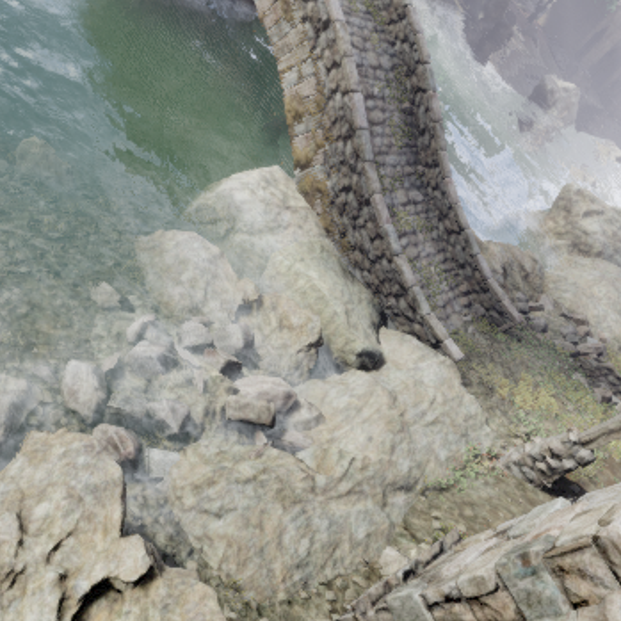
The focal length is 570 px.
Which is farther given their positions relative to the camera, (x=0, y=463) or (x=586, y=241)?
(x=586, y=241)

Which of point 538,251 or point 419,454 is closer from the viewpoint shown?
point 419,454

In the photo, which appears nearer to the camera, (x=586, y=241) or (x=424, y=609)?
(x=424, y=609)

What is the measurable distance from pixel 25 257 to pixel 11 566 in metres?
6.45

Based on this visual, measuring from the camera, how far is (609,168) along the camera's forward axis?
6050 cm

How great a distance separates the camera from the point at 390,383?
1132 centimetres

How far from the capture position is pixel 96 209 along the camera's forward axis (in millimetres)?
11366

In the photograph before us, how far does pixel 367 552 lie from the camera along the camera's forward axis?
8.12 m

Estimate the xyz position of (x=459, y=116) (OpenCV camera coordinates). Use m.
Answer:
(8.25, -10.78, 36.22)

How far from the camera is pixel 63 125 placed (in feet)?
41.2

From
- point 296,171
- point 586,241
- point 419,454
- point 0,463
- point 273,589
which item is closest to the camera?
point 0,463

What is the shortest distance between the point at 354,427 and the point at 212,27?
48.2 ft

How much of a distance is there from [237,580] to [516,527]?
11.0 ft

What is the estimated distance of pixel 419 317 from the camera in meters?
13.1

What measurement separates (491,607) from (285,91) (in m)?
11.9

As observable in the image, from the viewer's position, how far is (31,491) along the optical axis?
492 centimetres

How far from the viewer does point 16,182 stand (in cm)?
1057

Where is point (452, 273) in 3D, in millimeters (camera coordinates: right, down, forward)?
(3701, -868, 16264)

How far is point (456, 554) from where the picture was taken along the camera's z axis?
706 centimetres

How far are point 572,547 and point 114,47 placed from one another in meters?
16.2

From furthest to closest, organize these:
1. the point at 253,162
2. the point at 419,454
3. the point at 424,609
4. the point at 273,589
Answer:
the point at 253,162 → the point at 419,454 → the point at 273,589 → the point at 424,609

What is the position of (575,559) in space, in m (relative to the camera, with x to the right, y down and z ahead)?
(2.25, 2.16, 4.97)

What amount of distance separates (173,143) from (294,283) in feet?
18.6
